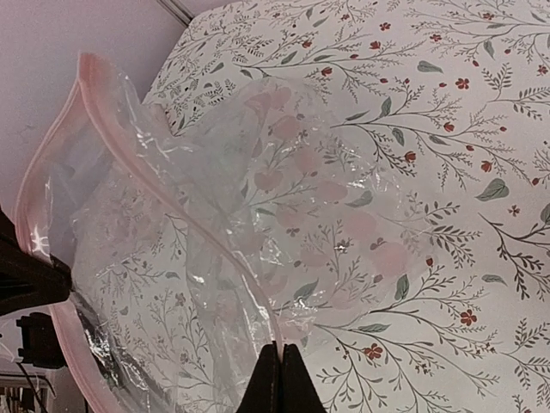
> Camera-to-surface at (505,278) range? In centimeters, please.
18.9 cm
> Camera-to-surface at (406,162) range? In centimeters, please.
26.5 cm
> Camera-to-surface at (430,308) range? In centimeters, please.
21.6 cm
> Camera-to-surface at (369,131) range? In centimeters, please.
29.6 cm
